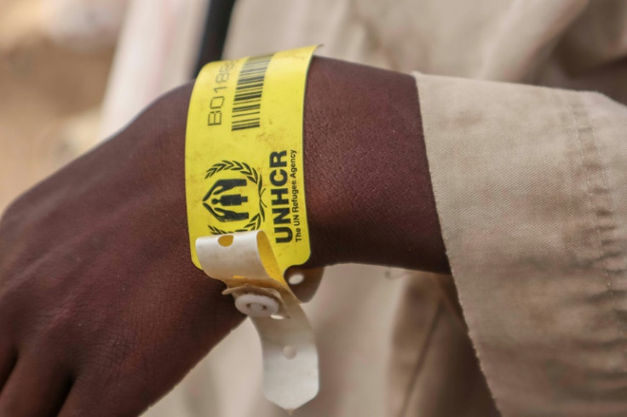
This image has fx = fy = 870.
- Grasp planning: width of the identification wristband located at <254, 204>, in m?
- 0.028 meters
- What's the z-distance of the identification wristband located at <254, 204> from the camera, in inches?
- 8.0 inches
